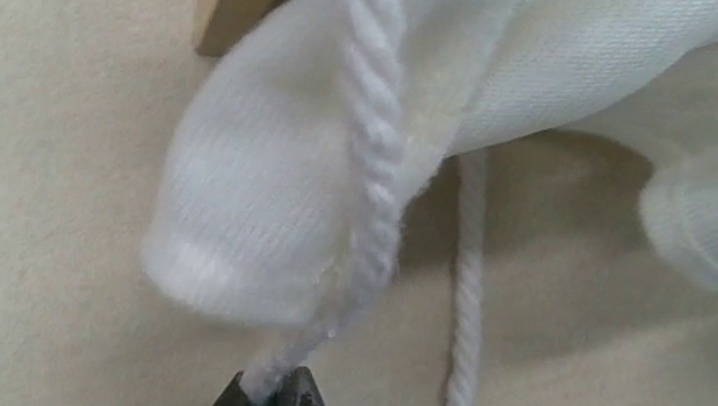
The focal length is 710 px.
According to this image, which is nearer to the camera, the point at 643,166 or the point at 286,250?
the point at 286,250

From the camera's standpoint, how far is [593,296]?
0.640 ft

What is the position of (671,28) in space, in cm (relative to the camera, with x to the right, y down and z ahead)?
(3.8, -2.1, 9.0)

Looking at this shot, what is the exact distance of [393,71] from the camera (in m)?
0.09

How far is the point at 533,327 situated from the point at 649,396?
4.4 centimetres

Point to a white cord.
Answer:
(375,110)

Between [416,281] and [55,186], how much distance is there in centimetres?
8.8

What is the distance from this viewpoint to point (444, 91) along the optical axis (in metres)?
0.09

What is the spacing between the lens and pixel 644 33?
0.09 metres

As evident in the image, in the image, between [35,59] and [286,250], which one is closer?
[286,250]

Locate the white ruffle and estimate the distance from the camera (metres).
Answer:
[296,193], 0.094 metres

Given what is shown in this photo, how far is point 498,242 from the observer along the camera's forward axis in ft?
0.61

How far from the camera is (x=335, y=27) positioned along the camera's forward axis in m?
0.09

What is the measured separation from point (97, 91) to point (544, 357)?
13.1 centimetres

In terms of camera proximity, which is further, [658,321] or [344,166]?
[658,321]

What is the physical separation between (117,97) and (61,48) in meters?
0.01

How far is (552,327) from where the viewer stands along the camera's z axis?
191 millimetres

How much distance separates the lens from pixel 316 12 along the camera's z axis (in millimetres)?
91

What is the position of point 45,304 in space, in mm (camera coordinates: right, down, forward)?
(-69, 22, 148)
